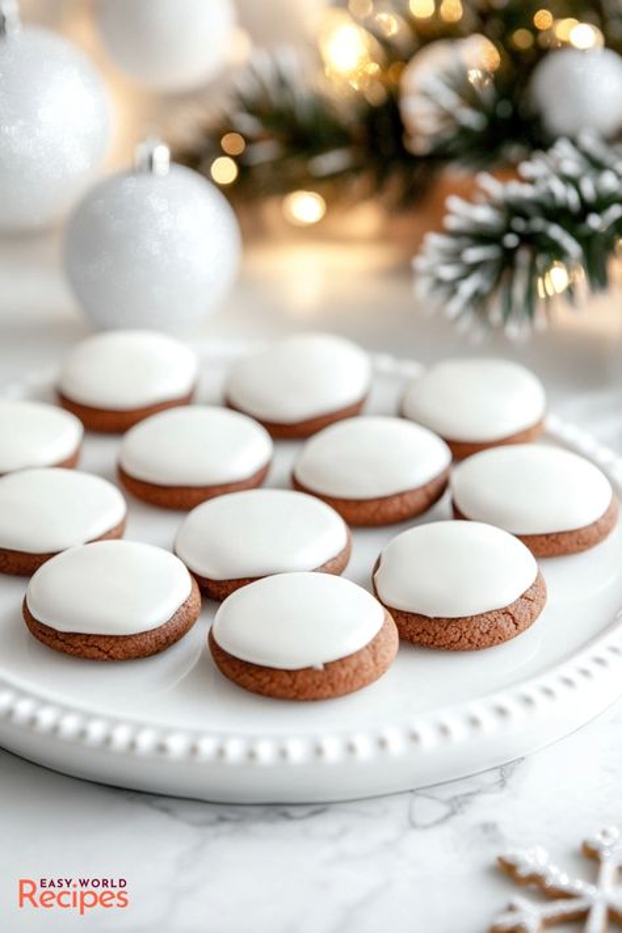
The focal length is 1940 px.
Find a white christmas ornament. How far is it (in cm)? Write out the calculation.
Position in the image: (151, 247)
Edges: (89, 316), (207, 181)
Size in pixels = sqrt((207 - 89)**2 + (316 - 181)**2) = 179 px
Physical size ~ 7.6 cm
Distance from the camera = focal length * physical size / size in pixels = 1940 * 7.6 / 179 = 82.4 cm
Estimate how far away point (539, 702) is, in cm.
60.1
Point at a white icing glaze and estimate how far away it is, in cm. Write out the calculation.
Position in the image: (260, 534)
Edges: (175, 542), (345, 528)
Size in pixels = sqrt((345 - 175)**2 + (542 - 528)**2) = 171 px
Physical size ~ 5.8 cm
Distance from the camera = focal length * physical size / size in pixels = 1940 * 5.8 / 171 = 65.8 cm
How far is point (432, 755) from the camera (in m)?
0.587
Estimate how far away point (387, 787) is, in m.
0.590
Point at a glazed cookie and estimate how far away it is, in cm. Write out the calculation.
Position in the image: (302, 637)
Edges: (210, 635), (396, 638)
Size in pixels = sqrt((396 - 210)**2 + (638 - 635)**2) = 186 px
Physical size ~ 5.8 cm
Distance from the camera = focal length * physical size / size in pixels = 1940 * 5.8 / 186 = 60.5 cm
